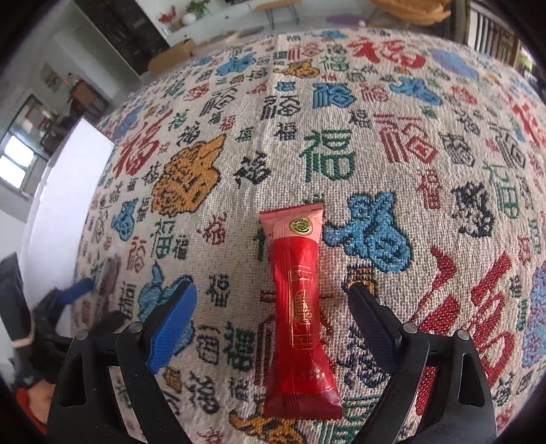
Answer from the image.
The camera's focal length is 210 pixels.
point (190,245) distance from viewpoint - 16cm.
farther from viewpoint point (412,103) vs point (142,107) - Point (142,107).
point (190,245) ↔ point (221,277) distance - 4cm.
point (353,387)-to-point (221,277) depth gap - 5cm.
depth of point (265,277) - 14cm.
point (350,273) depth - 12cm.
